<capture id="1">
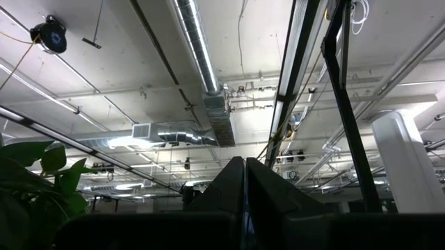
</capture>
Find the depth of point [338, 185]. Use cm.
487

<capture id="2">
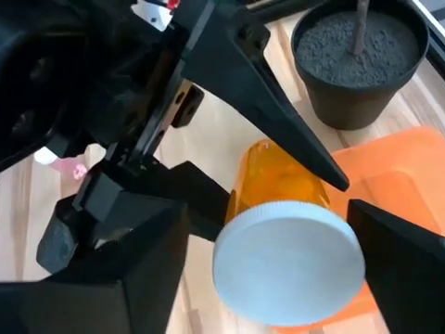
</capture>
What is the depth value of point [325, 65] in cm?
26

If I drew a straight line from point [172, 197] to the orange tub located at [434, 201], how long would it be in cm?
27

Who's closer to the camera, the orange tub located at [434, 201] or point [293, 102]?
orange tub located at [434, 201]

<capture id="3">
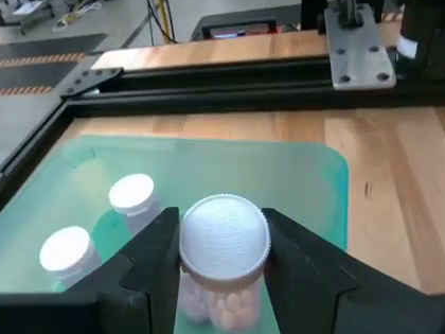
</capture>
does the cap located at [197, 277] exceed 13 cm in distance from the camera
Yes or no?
no

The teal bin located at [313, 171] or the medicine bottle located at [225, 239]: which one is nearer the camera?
medicine bottle

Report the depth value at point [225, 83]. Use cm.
37

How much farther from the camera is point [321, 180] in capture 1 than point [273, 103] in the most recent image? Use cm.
465

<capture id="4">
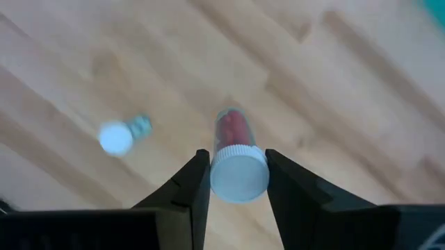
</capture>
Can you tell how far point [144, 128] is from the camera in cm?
23

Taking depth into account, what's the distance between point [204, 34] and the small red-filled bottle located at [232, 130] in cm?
15

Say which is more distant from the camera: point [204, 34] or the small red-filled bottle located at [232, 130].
point [204, 34]

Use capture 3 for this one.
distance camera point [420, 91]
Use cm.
30

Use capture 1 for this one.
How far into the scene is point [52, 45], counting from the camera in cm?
189

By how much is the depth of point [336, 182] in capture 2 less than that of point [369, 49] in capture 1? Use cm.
226

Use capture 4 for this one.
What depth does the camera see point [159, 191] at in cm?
7

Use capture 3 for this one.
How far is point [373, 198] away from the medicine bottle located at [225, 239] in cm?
18

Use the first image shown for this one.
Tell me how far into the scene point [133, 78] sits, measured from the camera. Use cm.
257

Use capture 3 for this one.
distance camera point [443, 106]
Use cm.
30

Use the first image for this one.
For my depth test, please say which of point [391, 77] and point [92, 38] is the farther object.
point [391, 77]

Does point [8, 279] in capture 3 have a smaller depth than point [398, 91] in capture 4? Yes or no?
yes

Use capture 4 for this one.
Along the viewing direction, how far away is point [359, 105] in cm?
23

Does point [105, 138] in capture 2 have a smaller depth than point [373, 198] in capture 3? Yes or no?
yes

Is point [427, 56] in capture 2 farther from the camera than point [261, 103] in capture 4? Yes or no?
yes

